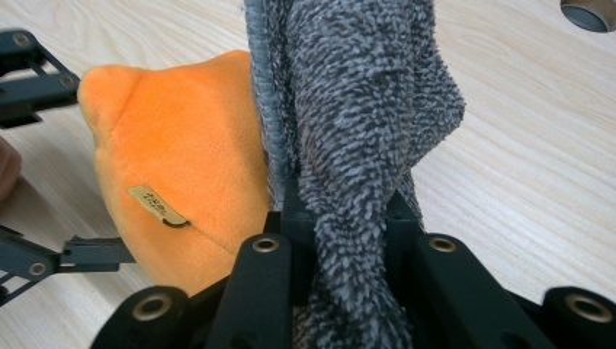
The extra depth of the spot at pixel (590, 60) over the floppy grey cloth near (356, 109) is 16.1 cm.
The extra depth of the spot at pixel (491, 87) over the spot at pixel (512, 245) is 4.1 cm.
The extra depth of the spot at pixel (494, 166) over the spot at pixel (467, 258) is 14.2 cm.
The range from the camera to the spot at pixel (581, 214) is 19.8 cm.
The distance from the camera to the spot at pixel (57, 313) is 18.3 cm.
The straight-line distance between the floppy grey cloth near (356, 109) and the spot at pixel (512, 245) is 17.1 cm.
